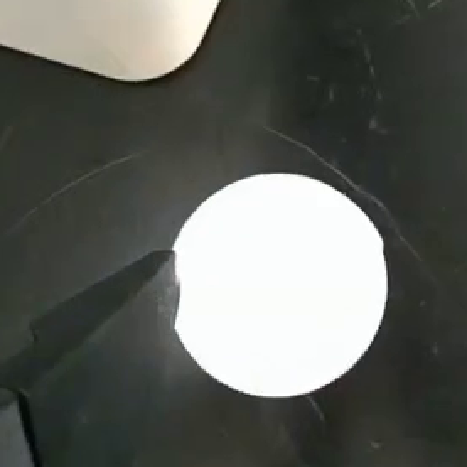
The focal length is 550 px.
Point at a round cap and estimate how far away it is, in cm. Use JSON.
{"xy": [280, 284], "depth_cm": 11.4}
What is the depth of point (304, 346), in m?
0.112
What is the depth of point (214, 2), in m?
0.226
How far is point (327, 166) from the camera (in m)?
0.207
